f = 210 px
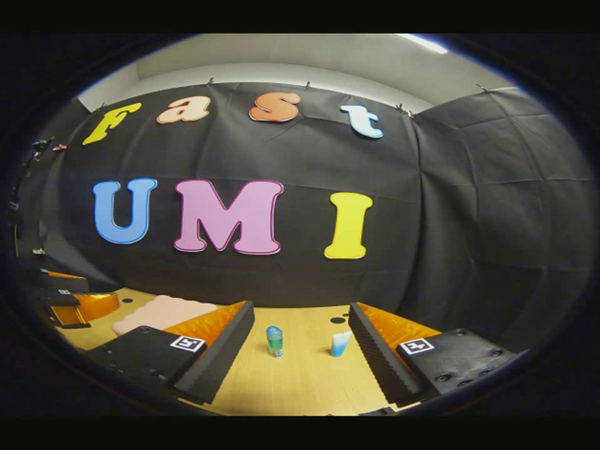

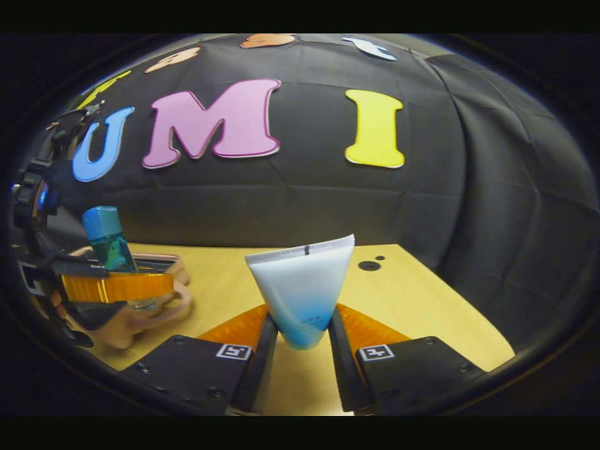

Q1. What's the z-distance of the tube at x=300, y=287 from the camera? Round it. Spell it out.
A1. ten centimetres

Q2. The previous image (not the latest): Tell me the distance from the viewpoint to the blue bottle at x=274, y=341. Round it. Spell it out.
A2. thirty-eight centimetres

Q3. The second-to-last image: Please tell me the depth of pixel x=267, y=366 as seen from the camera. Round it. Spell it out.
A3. thirty-seven centimetres

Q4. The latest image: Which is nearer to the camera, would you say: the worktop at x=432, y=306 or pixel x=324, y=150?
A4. the worktop at x=432, y=306

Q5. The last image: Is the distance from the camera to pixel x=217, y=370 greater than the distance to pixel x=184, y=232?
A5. no

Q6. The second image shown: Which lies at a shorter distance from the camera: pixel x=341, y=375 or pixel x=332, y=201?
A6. pixel x=341, y=375

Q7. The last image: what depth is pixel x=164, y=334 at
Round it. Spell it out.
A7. twenty centimetres

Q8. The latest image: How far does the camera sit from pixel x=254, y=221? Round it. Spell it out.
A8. fifty centimetres

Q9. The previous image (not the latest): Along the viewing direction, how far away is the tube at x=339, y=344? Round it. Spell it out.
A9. thirty-nine centimetres

